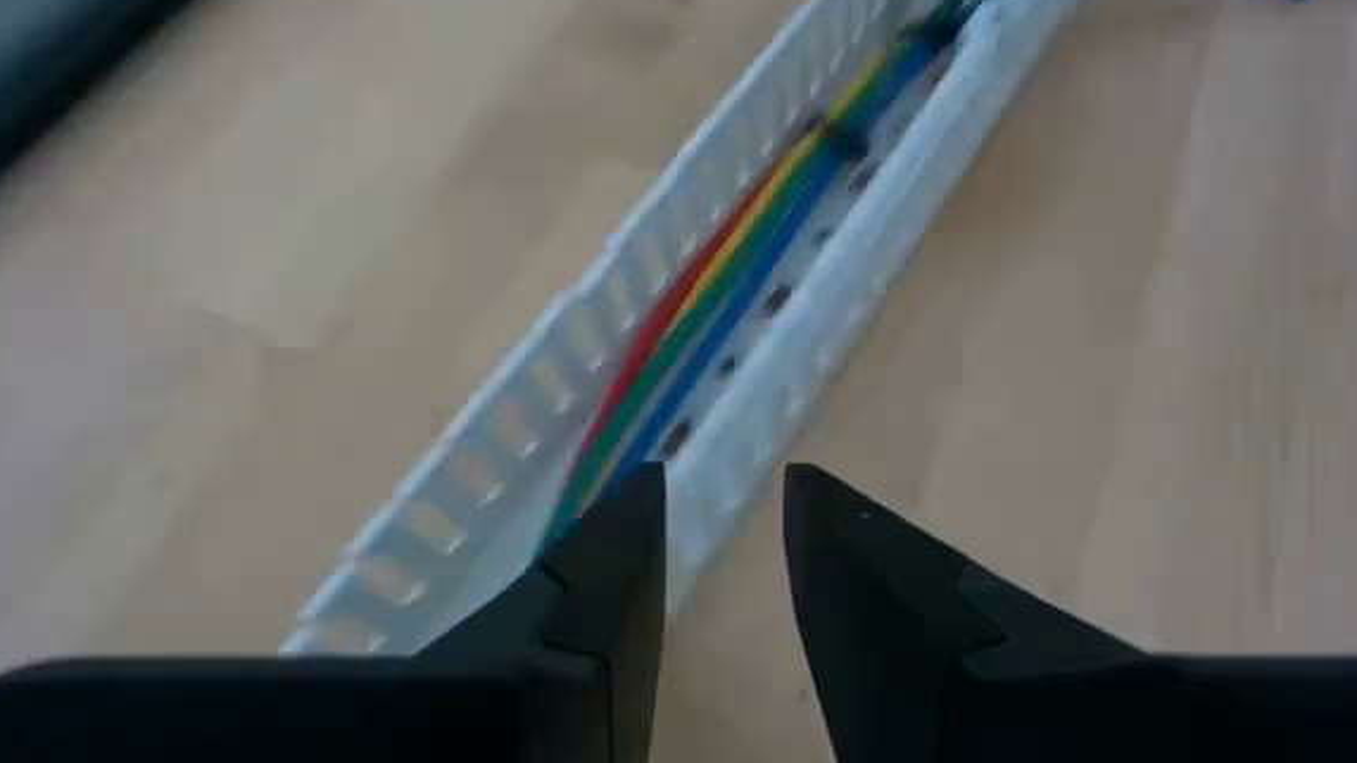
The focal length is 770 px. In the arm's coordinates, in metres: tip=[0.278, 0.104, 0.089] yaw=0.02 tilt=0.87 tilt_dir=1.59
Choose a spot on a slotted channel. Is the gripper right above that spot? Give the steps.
Slotted channel: at (683, 381)
Spot straight below the gripper: (707, 620)
Gap right in the picture ≈ -0.005 m
Gap up in the picture ≈ 0.063 m
Picture right, in the arm's axes = (cos(yaw), sin(yaw)) = (cos(0.02), sin(0.02)) = (1.000, 0.020)
Picture up, in the arm's axes = (-sin(yaw), cos(yaw)) = (-0.020, 1.000)
Move = gap right · picture right + gap up · picture up = -0.005 · (1.000, 0.020) + 0.063 · (-0.020, 1.000) = (-0.006, 0.063) m
Target = tip + move = (0.278, 0.104) + (-0.006, 0.063) = (0.272, 0.167) m
Distance to move = √((-0.006)² + 0.063²) = 0.063 m
Lined up (within 0.02 m)? 0.063 ≥ 0.02, so no
